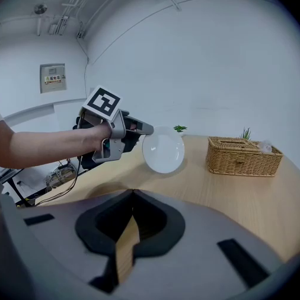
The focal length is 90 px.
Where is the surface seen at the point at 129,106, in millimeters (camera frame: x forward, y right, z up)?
(1018, -241, 543)

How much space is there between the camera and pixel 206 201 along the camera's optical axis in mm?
199

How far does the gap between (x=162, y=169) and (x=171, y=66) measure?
0.893 m

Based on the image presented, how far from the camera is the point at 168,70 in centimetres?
65.6

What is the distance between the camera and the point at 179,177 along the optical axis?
0.296 metres

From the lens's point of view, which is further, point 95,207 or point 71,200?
point 71,200

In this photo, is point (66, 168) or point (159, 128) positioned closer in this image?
point (159, 128)

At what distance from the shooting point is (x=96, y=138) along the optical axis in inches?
6.70

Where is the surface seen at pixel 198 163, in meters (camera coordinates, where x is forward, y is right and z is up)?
(0.362, 0.203, -0.056)

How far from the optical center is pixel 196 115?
70.3 centimetres

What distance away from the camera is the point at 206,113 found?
660mm

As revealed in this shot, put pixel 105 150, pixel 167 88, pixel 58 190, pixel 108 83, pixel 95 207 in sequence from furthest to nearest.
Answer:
pixel 108 83 → pixel 167 88 → pixel 58 190 → pixel 105 150 → pixel 95 207

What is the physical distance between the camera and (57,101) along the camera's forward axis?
35.11 inches

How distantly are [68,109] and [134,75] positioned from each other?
1.302 metres

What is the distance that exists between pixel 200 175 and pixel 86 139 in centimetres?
35.7

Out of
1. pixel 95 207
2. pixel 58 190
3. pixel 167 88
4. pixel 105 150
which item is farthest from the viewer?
pixel 167 88

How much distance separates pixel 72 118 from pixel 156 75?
1.539 meters

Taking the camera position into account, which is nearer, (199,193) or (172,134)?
(199,193)

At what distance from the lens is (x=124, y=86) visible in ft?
3.076

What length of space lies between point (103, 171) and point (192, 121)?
765 mm

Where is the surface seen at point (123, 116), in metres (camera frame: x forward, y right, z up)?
(0.181, -0.056, 0.075)

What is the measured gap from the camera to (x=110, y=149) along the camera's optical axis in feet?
0.583

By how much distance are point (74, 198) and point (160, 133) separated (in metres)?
0.353
